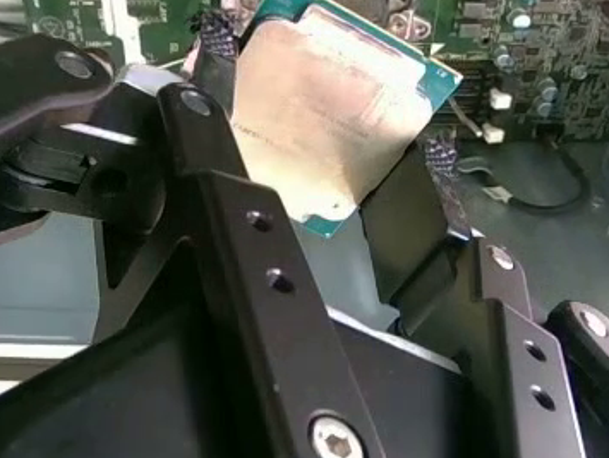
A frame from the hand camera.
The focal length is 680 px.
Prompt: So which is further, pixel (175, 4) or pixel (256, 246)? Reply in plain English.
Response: Pixel (175, 4), I'd say.

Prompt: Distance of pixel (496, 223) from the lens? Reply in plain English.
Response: It's roughly 32.2 centimeters from the lens.

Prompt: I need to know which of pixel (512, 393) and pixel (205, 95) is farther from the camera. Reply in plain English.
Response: It would be pixel (205, 95).

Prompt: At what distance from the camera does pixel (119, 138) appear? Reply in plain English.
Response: 10.0 centimeters or so.

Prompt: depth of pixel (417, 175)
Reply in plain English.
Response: Roughly 14.4 centimeters from the viewpoint.

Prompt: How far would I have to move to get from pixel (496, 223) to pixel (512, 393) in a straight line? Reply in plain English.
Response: Roughly 24.5 centimeters.

